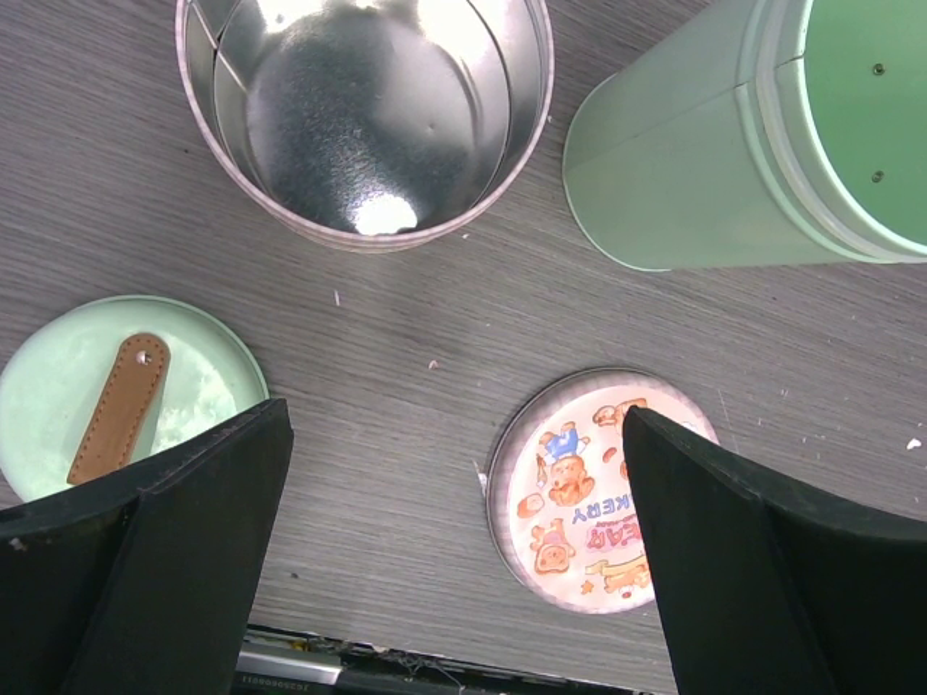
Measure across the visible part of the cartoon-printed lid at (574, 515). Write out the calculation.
Physical size ≈ 12.8 cm
Edge pixels: (543, 597), (632, 371)
Size in the image = √((632 − 543)² + (597 − 371)²) = 243 px
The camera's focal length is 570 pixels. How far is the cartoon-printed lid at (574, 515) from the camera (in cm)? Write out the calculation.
Distance from the camera = focal length × physical size ÷ size in the image = 570 × 12.8 ÷ 243 = 30.0 cm
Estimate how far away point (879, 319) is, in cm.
33.9
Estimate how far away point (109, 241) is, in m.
0.247
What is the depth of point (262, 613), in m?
0.281
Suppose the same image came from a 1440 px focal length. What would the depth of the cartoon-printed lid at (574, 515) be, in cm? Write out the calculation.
Distance from the camera = focal length × physical size ÷ size in the image = 1440 × 12.8 ÷ 243 = 75.9 cm
